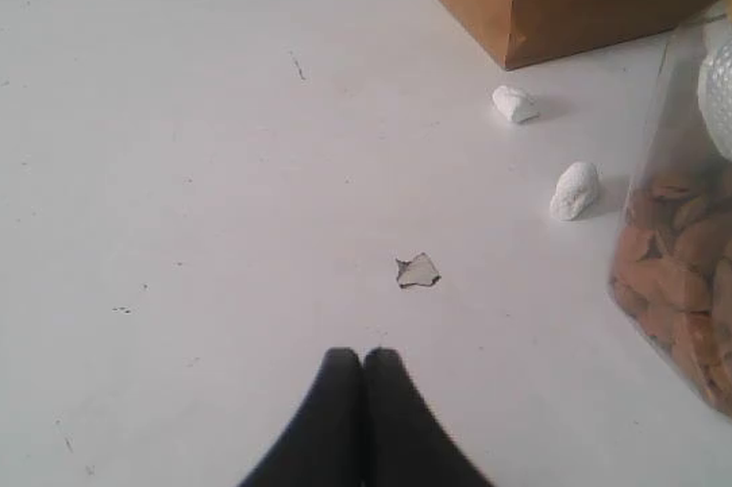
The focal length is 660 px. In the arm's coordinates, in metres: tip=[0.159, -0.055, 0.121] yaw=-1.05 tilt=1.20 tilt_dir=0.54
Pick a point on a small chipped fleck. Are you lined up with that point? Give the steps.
Small chipped fleck: pixel (419, 271)
Spot straight below the gripper: below the image
Offset right in the image ≈ 0.024 m
Offset up in the image ≈ 0.153 m
Image right, in the arm's axes = (cos(yaw), sin(yaw)) = (cos(-1.05), sin(-1.05)) = (0.498, -0.867)
Image up, in the arm's axes = (-sin(yaw), cos(yaw)) = (0.867, 0.498)
Move = offset right × image right + offset up × image up = 0.024 × (0.498, -0.867) + 0.153 × (0.867, 0.498) = (0.145, 0.055) m
Target = tip + move = (0.159, -0.055) + (0.145, 0.055) = (0.304, 0.000) m
Distance to move = √(0.145² + 0.055²) = 0.155 m
Lined up (within 0.02 m)? 0.155 ≥ 0.02, so no
